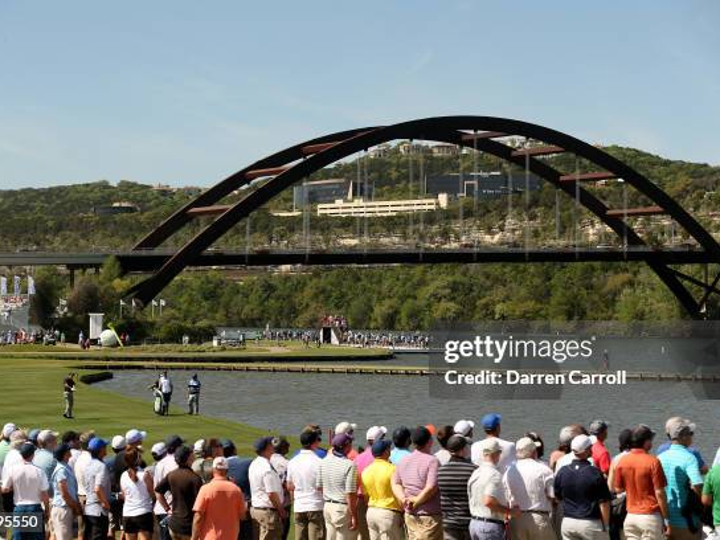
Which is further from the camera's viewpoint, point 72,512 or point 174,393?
point 174,393

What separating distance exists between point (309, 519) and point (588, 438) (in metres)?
3.79

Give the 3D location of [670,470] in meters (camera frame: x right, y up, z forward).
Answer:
(3.34, -2.16, 15.33)

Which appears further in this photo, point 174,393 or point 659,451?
point 174,393

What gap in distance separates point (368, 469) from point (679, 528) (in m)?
3.45

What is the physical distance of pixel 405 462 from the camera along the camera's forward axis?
1529 cm

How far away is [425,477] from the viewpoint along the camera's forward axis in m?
15.1

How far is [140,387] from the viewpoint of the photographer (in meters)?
67.6

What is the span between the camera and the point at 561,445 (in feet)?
54.4

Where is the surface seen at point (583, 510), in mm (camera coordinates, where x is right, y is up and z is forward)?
(2302, -2480, 14694)

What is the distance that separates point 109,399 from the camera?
168ft

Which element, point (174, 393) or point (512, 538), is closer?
point (512, 538)

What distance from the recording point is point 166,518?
16.9 metres

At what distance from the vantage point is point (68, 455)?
1726 cm

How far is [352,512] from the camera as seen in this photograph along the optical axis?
629 inches

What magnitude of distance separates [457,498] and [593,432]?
2.48 metres

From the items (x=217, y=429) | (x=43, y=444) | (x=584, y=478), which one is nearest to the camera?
(x=584, y=478)

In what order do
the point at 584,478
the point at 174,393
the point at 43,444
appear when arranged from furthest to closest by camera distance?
the point at 174,393
the point at 43,444
the point at 584,478

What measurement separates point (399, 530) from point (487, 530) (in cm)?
150

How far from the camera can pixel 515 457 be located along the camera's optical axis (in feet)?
53.0

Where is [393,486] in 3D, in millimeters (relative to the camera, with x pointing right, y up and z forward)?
(364, -2334, 15345)

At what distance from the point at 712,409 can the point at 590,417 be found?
30.7 ft

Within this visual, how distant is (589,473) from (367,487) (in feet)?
8.69
